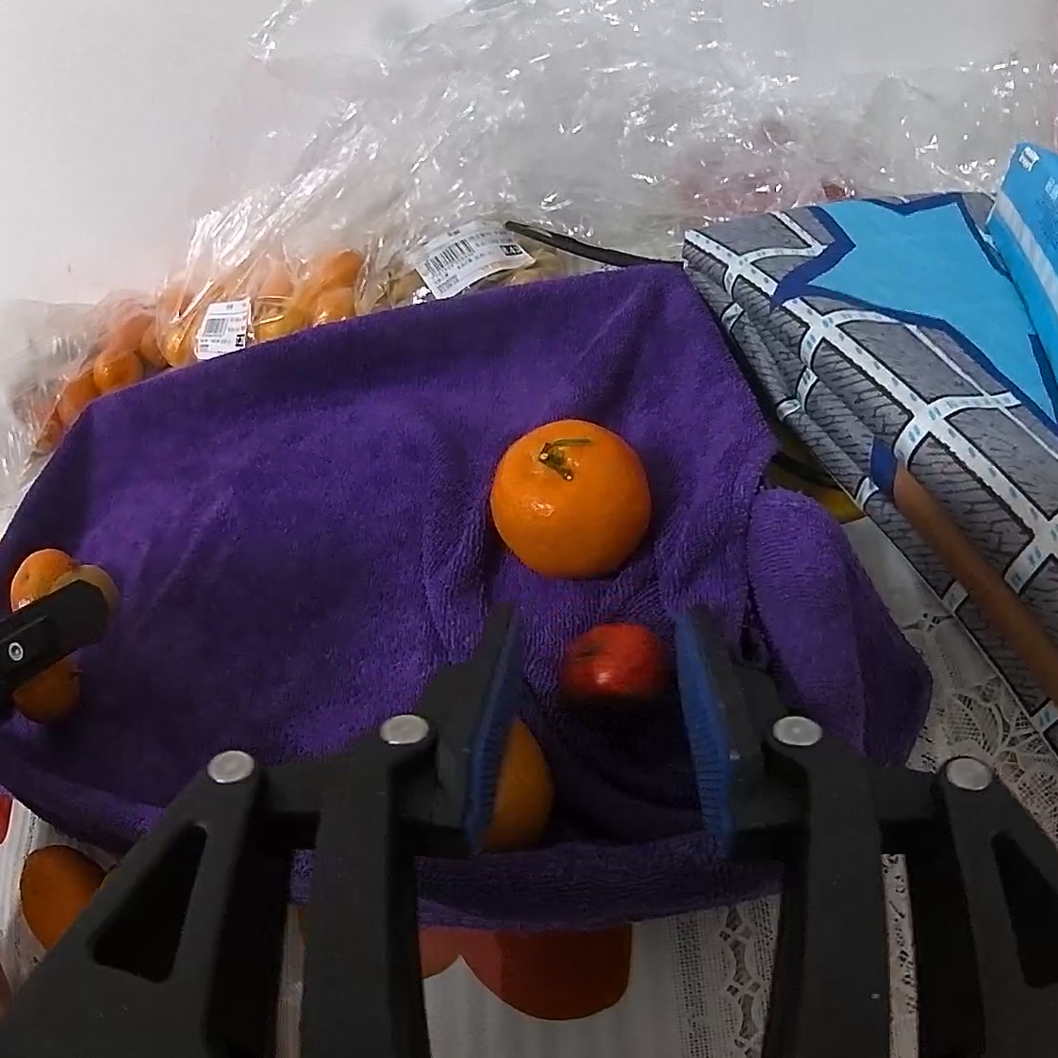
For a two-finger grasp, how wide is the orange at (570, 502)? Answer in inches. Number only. 1.6
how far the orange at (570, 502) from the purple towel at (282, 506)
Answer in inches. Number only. 5.0
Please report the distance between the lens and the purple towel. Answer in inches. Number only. 7.7
